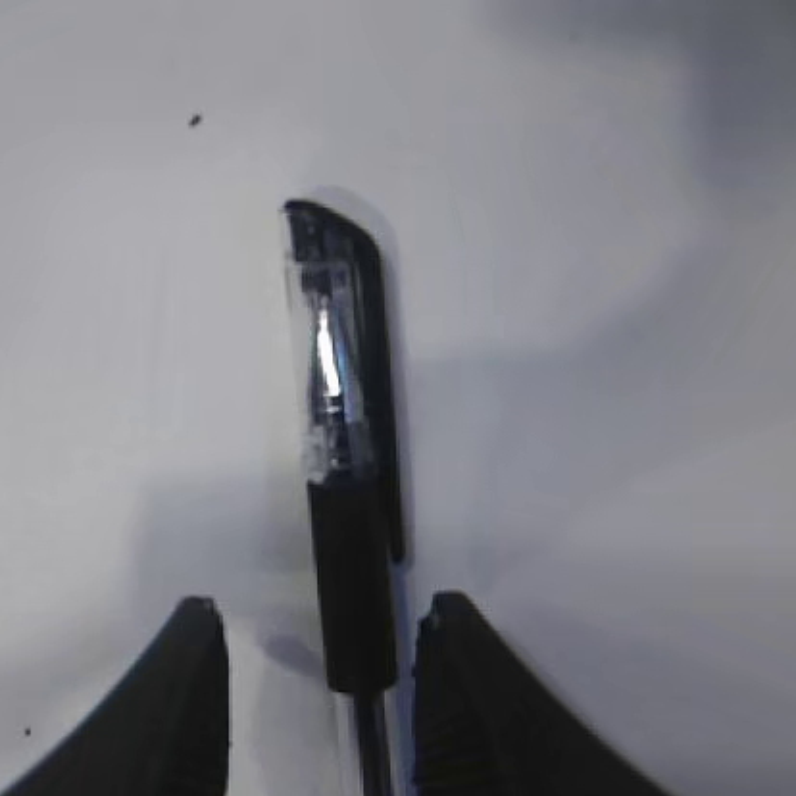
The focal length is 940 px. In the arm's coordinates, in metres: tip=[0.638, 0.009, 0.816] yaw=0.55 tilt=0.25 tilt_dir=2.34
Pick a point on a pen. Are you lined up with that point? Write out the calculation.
Pen: pixel (350, 510)
Spot straight below the gripper: (321, 586)
Offset right in the picture: about 0.005 m
Offset up in the picture: about 0.011 m
Picture right, in the arm's axes = (cos(yaw), sin(yaw)) = (cos(0.55), sin(0.55)) = (0.853, 0.523)
Picture up, in the arm's axes = (-sin(yaw), cos(yaw)) = (-0.523, 0.853)
Move = offset right * picture right + offset up * picture up = 0.005 * (0.853, 0.523) + 0.011 * (-0.523, 0.853) = (-0.001, 0.012) m
Goal = tip + move = (0.638, 0.009) + (-0.001, 0.012) = (0.637, 0.021) m
Distance to move = sqrt((-0.001)^2 + 0.012^2) = 0.012 m
Lined up (within 0.02 m)? 0.012 < 0.02, so yes
